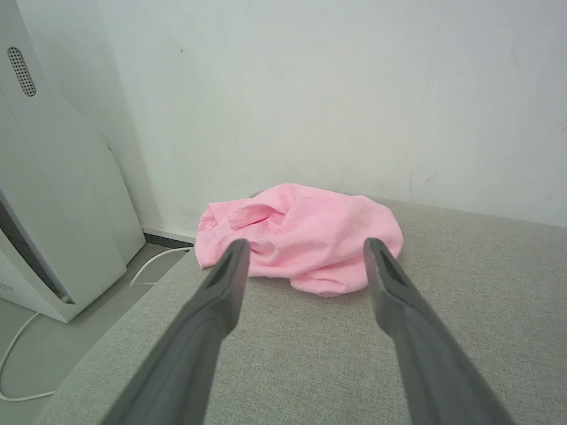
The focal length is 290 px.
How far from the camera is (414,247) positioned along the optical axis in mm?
345

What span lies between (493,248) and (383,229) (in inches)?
6.53

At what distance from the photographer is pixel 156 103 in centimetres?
74.6

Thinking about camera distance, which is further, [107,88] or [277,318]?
[107,88]

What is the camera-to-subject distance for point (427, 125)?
0.527m

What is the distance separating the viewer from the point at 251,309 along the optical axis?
0.296 meters

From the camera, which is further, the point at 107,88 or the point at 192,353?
the point at 107,88

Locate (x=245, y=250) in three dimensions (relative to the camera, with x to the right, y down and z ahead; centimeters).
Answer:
(-1.2, 1.3, 9.8)

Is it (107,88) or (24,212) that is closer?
(24,212)

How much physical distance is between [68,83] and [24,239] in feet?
1.444

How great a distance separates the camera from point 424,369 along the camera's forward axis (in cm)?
5.8

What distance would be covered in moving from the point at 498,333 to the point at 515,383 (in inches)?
1.68

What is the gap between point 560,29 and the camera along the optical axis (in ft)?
1.233

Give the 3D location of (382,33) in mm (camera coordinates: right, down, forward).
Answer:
(170, -313, 480)

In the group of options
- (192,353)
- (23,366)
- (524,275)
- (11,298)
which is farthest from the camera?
(11,298)

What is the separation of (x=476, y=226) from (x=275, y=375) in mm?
332

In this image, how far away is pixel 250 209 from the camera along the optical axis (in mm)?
347

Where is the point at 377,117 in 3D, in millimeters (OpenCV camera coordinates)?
(185, -188, 557)

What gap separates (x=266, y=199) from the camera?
344mm

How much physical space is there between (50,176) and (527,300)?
33.26 inches

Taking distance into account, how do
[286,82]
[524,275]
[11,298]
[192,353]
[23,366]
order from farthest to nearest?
[11,298] > [23,366] > [286,82] > [524,275] > [192,353]

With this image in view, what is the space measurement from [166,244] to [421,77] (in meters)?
0.924

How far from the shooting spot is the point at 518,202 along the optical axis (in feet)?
1.734
